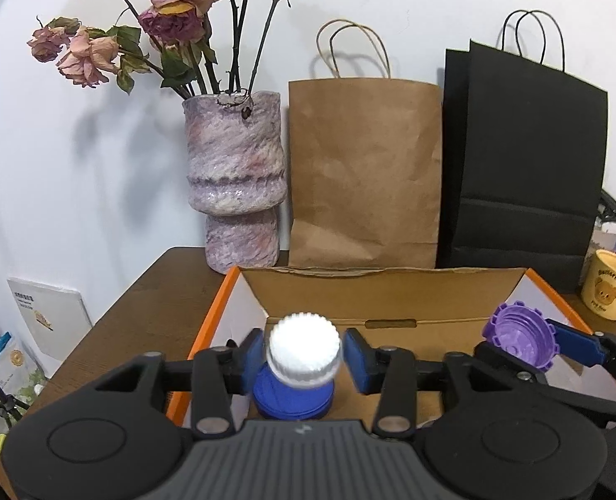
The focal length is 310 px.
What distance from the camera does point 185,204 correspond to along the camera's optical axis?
49.8 centimetres

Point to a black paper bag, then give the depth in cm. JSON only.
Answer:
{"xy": [522, 161], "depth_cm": 30.7}

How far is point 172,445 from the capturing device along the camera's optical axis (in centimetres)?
4.8

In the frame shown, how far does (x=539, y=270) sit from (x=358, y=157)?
30.8 centimetres

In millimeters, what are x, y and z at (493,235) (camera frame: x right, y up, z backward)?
(239, 20, -348)

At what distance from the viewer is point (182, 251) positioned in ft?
1.592

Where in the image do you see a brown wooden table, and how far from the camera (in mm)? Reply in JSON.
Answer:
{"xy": [149, 310], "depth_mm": 338}

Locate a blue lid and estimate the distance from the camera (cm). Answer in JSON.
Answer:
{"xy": [292, 399], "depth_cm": 21.6}

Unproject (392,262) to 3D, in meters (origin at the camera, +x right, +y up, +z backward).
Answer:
(0.113, -0.016, -0.405)

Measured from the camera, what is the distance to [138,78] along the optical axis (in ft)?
1.344

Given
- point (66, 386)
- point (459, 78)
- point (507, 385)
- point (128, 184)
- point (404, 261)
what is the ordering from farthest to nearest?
point (128, 184)
point (404, 261)
point (459, 78)
point (66, 386)
point (507, 385)

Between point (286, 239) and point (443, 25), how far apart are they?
16.26 inches

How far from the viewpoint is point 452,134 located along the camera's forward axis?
348 mm

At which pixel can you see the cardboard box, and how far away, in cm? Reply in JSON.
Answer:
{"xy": [389, 285], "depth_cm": 30.3}

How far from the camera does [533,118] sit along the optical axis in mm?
284

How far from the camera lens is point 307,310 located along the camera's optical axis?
0.318 meters

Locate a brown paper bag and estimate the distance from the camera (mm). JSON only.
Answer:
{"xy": [365, 173], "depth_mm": 382}

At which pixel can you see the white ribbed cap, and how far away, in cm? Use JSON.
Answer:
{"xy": [304, 353], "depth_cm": 13.4}

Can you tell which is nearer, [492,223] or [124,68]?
[124,68]

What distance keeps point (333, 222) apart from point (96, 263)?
0.538 meters

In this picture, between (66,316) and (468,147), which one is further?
(66,316)

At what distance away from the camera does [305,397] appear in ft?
0.716

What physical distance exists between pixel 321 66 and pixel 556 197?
1.229 ft
